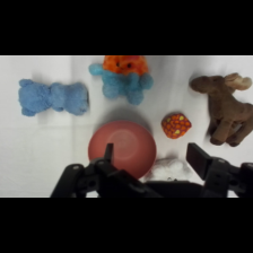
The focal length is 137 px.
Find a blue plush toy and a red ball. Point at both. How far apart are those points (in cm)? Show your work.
Blue plush toy: at (52, 97), depth ≈ 32.5 cm
Red ball: at (176, 126), depth ≈ 35.0 cm
Gap across the image ≈ 31.2 cm
Depth gap = 35.0 - 32.5 = 2.5 cm
Straight-line distance = √(gap across the image² + depth gap²) = √(31.2² + 2.5²) = 31.3 cm
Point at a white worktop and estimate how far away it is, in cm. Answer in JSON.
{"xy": [34, 147], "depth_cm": 41.0}
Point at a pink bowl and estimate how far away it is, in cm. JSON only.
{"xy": [122, 148], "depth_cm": 40.9}
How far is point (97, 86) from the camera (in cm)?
36.5
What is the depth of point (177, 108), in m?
0.382
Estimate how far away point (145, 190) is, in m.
0.071
